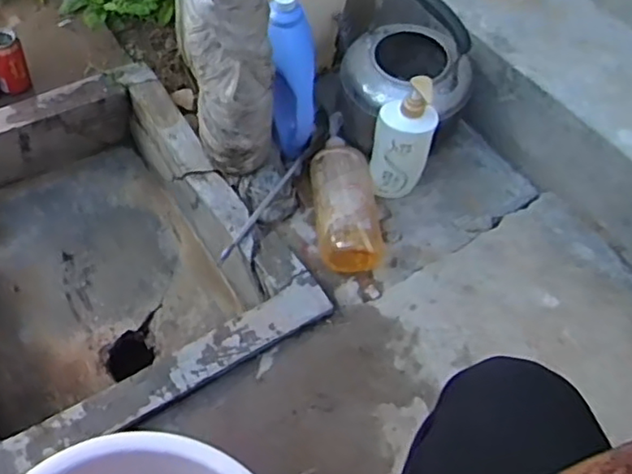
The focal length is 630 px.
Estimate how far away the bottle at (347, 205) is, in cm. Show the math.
Edge pixels: (333, 137), (355, 273)
Real size ≈ 24.3 cm
Size in pixels = sqrt((355 - 333)^2 + (273 - 137)^2) = 138 px
Depth = focal length * real size / size in pixels = 630 * 24.3 / 138 = 110.9 cm
